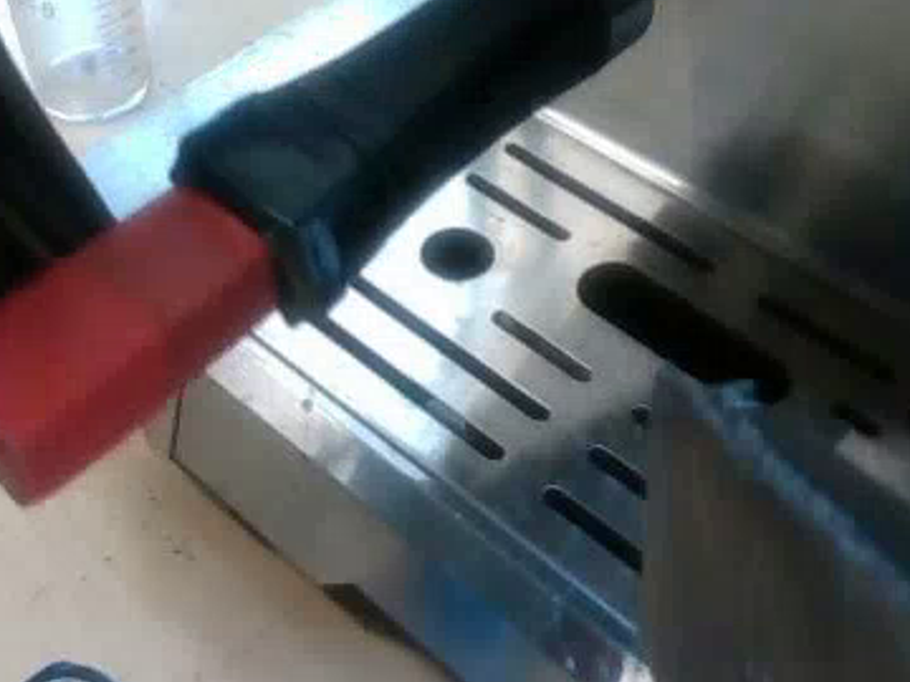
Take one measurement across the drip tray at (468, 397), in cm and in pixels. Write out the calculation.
True size: about 13.0 cm
Opposite edges: (458, 671), (775, 253)
Size in the image = sqrt((775 - 458)^2 + (671 - 253)^2) = 525 px
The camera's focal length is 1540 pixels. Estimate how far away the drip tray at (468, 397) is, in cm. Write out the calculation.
Depth = focal length * true size / size in the image = 1540 * 13.0 / 525 = 38.1 cm
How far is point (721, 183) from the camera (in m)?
0.39
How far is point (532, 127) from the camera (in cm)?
42.3
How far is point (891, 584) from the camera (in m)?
0.08
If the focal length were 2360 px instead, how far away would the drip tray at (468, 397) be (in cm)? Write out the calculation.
Depth = focal length * true size / size in the image = 2360 * 13.0 / 525 = 58.4 cm
